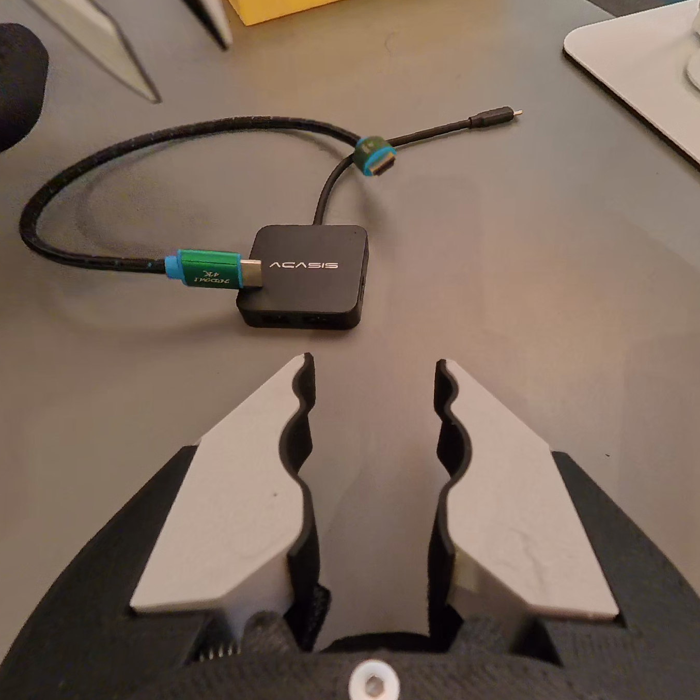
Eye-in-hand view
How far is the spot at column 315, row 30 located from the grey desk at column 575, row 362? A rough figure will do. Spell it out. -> thirty-seven centimetres
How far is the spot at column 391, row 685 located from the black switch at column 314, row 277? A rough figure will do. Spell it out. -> nineteen centimetres
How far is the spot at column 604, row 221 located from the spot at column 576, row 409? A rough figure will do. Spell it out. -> twelve centimetres
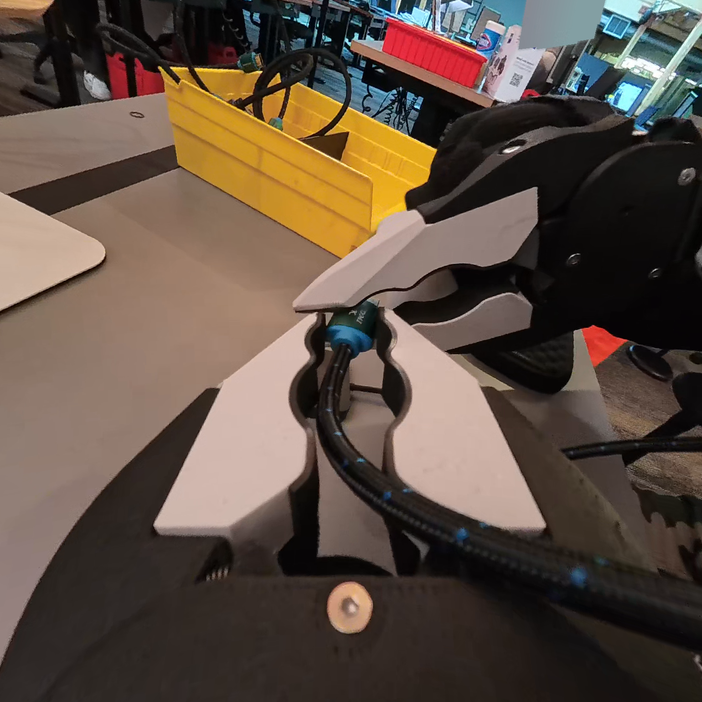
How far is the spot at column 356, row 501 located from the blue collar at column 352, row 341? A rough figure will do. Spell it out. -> fourteen centimetres
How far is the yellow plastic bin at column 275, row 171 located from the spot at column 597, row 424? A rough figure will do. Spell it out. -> forty-two centimetres
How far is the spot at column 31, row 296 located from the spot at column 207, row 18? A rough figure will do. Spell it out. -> three hundred thirty-three centimetres
